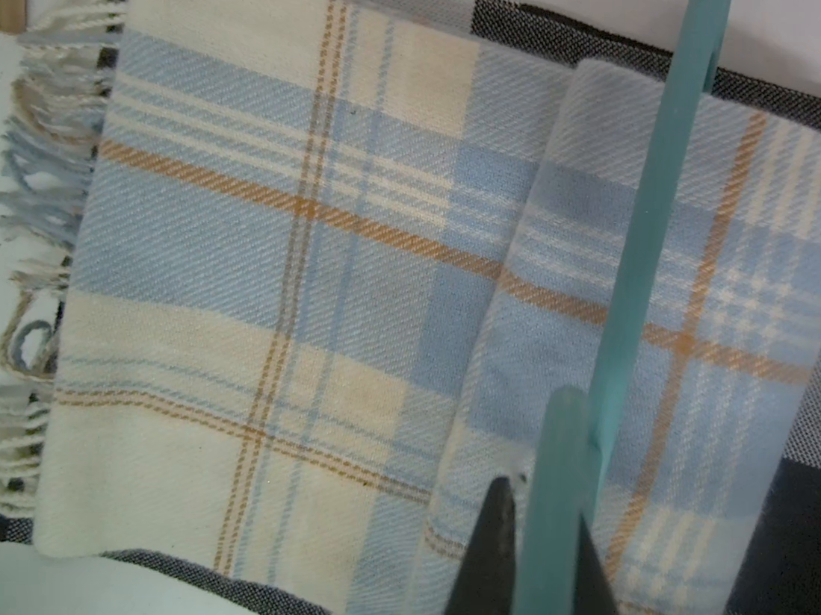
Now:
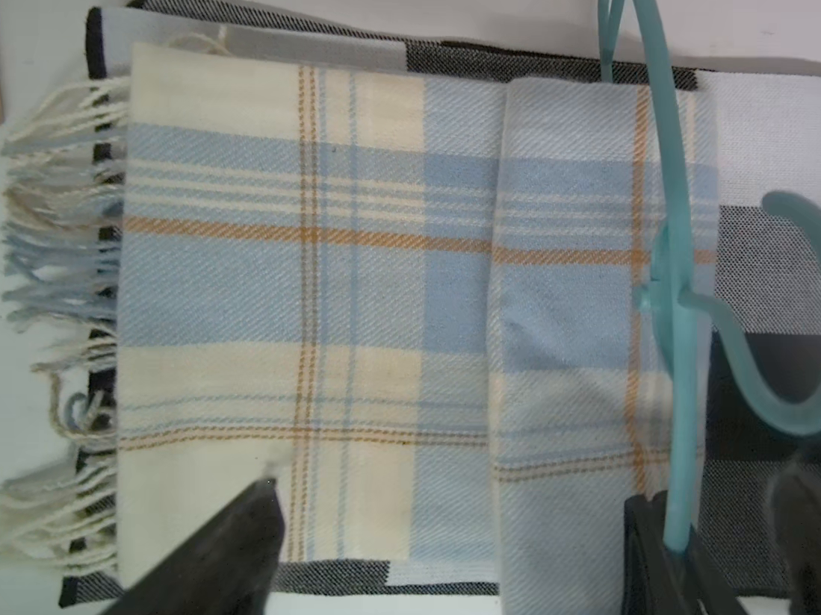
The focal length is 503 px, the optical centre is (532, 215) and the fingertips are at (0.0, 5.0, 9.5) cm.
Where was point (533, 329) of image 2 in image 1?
[519, 387]
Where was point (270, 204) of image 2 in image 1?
[267, 161]
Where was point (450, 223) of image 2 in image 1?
[475, 236]
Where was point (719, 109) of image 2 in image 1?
out of view
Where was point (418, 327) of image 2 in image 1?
[410, 352]
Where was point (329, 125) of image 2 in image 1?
[353, 80]
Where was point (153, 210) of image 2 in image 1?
[131, 137]
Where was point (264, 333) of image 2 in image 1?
[235, 309]
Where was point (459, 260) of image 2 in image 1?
[475, 283]
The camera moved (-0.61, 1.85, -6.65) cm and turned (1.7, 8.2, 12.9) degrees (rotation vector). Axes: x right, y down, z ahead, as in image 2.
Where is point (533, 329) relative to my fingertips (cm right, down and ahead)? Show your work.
Match in image 1: (519, 387)
Lens distortion: small
With the camera's turn undone = (519, 387) rotated by (-1.7, -8.2, -12.9) degrees = (488, 412)
Shift in y = 412 − 329 = 83 px
Pixels from centre = 412 − 215 = 197 px
Depth = (focal length × move down − pixels from centre × move ahead) ÷ shift = (503 × 1.85 − 197 × (-6.65)) ÷ 83 = (930.55 − (-1310.05)) ÷ 83 = 2240.6 ÷ 83 = 27.0 cm
Right of the camera ≈ 0.0 cm
Down from the camera ≈ 5.8 cm
Offset = (right, down, depth) − fingertips = (0.0, 5.8, 27.0) − (0.0, 5.0, 9.5) = (0.0, 0.8, 17.5) cm
Is that point where the fingertips would close? no
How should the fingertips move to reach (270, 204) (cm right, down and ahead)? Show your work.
Match in image 1: (267, 161)
Lens distortion: small
With the camera's turn undone = (267, 161) rotated by (-1.7, -8.2, -12.9) degrees = (163, 246)
Shift in x = 163 − 270 = -107 px
Pixels from centre = 163 − 532 = -369 px
Depth = (focal length × move right − pixels from centre × move ahead) ÷ shift = (503 × (-0.61) − (-369) × (-6.65)) ÷ (-107) = (-306.83 − 2453.85) ÷ (-107) = -2760.68 ÷ (-107) = 25.8 cm
Right of the camera = (x − centre x) × depth ÷ focal length = (270 − 532) × 25.8 ÷ 503 = -13.4 cm
Down from the camera = (y − centre y) × depth ÷ focal length = (204 − 215) × 25.8 ÷ 503 = -0.6 cm
Offset = (right, down, depth) − fingertips = (-13.4, -0.6, 25.8) − (0.0, 5.0, 9.5) = (-13.4, -5.6, 16.3) cm
Is that point where the fingertips would close? no
